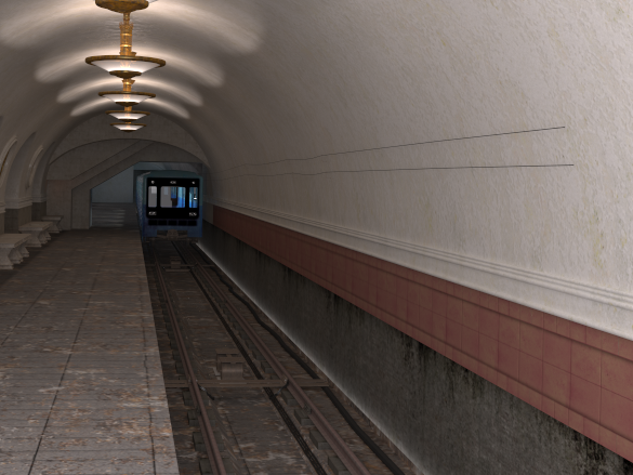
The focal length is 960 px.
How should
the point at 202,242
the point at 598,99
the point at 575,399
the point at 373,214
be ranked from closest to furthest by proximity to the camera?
the point at 598,99 < the point at 575,399 < the point at 373,214 < the point at 202,242

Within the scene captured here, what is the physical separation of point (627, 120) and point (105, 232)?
90.2 feet

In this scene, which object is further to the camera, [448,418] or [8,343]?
[8,343]

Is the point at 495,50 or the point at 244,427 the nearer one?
the point at 495,50

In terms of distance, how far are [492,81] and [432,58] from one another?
0.92 metres

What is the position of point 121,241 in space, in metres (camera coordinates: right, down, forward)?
(-5.49, 0.13, 26.77)

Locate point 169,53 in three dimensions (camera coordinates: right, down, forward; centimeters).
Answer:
(-250, -313, 1606)

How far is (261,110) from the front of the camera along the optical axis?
1594 cm

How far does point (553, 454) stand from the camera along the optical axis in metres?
6.74

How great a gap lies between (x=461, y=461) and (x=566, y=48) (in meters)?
4.29

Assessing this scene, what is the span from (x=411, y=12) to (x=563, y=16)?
2013mm

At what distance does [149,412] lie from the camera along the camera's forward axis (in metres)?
7.43

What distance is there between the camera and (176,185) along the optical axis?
34.2 m

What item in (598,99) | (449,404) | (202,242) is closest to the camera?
(598,99)

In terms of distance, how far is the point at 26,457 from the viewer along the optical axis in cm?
615

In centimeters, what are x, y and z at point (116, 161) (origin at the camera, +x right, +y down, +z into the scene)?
(-681, -257, 3219)

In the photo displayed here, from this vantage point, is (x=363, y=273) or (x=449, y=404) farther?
(x=363, y=273)

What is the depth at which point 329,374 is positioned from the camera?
45.7ft

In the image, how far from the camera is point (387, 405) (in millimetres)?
10854

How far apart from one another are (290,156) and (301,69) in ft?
14.1

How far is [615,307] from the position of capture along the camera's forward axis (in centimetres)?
566

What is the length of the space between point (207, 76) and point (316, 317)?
5016 mm

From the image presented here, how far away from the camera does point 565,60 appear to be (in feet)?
18.1
